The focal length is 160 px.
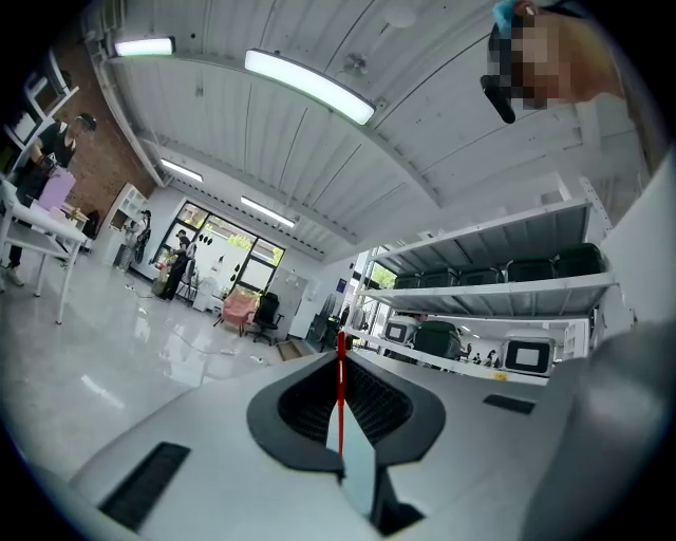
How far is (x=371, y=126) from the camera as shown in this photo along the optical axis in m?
1.276

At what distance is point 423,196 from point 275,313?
3.724 m

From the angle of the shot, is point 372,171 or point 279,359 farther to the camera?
point 279,359

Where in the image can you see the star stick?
(340, 407)

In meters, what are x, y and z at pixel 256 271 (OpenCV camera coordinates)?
(-2.324, -0.006, 4.199)

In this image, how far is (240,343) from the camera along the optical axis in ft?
8.219

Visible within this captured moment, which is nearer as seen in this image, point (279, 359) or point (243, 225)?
point (279, 359)

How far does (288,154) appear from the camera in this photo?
190.3 cm

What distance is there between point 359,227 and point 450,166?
1.953m

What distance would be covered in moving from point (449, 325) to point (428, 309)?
1.652 feet

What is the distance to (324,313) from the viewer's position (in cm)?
223.8

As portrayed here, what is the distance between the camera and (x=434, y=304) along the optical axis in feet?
4.064

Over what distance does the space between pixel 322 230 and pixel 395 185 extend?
84.42 inches

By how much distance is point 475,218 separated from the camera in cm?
145.7

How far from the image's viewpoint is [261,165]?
2.200 m

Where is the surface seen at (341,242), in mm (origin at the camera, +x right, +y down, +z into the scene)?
(76, -723, 3952)

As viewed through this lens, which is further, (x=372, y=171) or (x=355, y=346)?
(x=355, y=346)

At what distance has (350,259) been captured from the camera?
5.436 m
